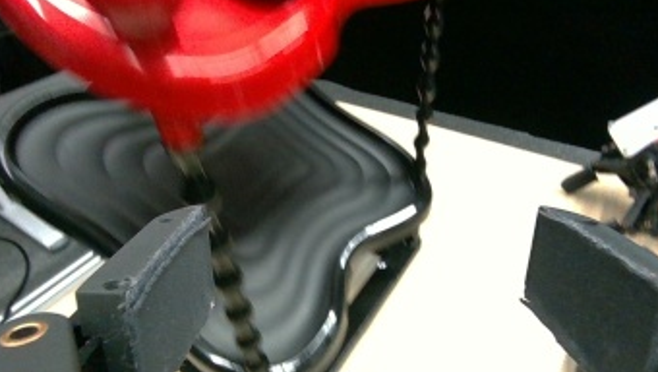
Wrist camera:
Guess how far the black tray at pixel (310,221) is from the lens.
A: 0.37 meters B: 0.24 meters
A

Report the depth value at the spot at pixel (215,345).
A: 0.28 meters B: 0.11 meters C: 0.07 meters D: 0.18 meters
A

From where this photo was taken, how far away is the spot at pixel (372,227)?
A: 0.60 meters B: 0.37 meters
B

Could you estimate how far the spot at pixel (463,68) is from the camera?
A: 3.13 meters B: 1.53 meters
B

